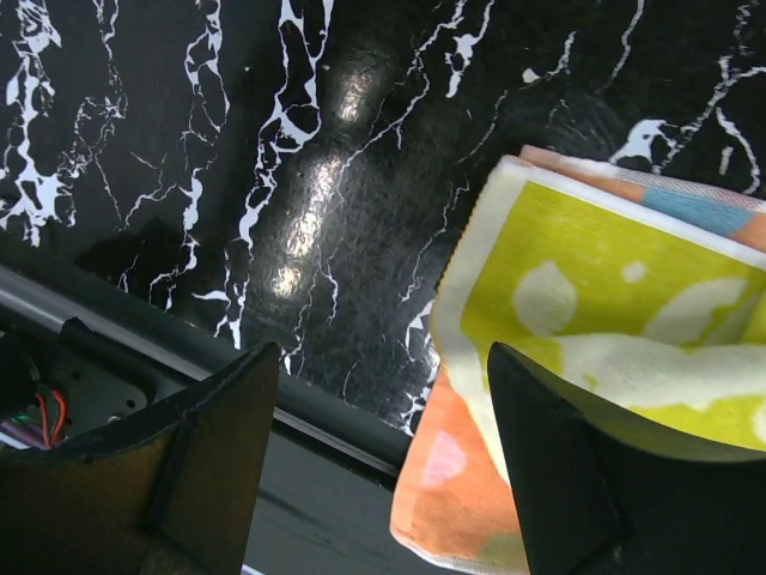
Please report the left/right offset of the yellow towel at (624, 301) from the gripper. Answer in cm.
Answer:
Right: 11.2 centimeters.
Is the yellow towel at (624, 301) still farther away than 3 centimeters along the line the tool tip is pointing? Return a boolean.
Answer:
True
